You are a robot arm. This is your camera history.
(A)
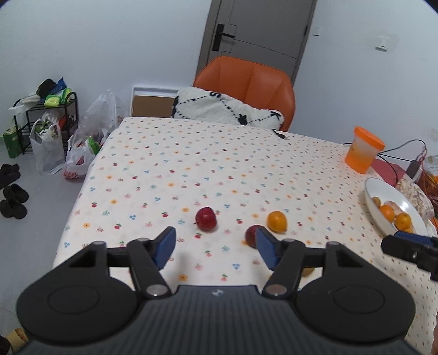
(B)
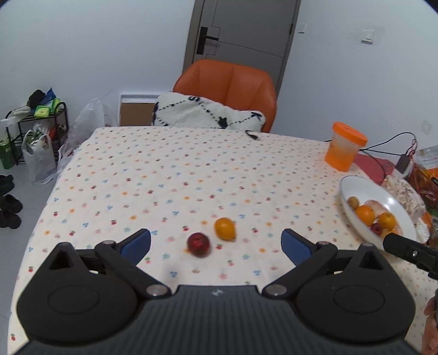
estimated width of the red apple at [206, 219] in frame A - 2.4 cm
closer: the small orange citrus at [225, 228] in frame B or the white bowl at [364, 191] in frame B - the small orange citrus
